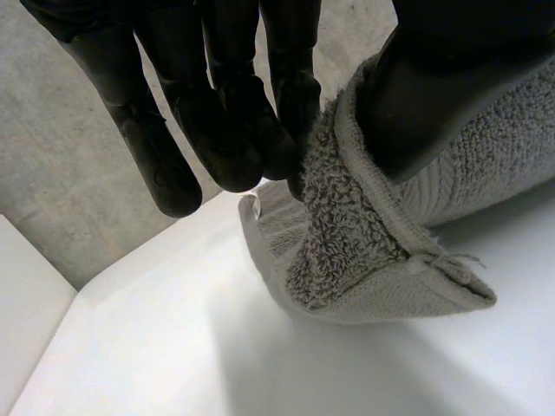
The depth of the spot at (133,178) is 56.0cm.
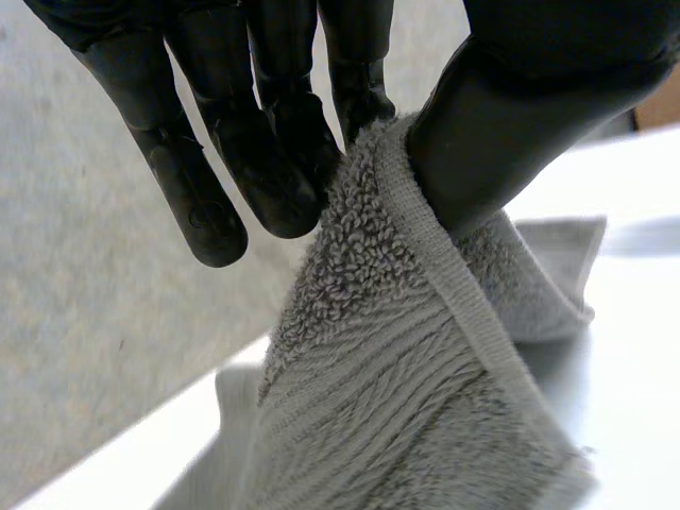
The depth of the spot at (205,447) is 43.3cm.
